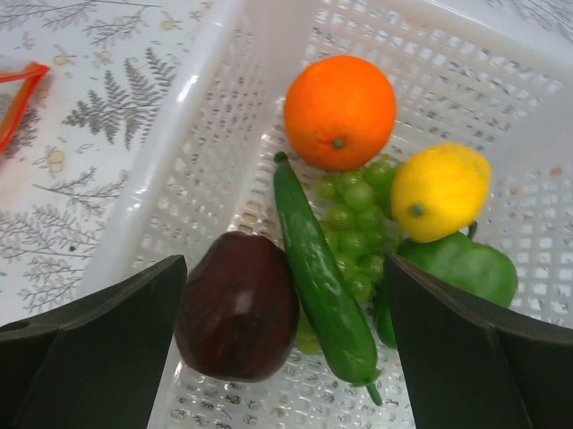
Operator: Would the eggplant be too far away for the gripper fingertips to reach if they can move at most 10 centimeters in a straight line?
Robot: No.
Operator: Determine which of the green pepper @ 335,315 and the orange @ 341,100 is farther from the gripper's fingertips and name it.
Robot: The orange.
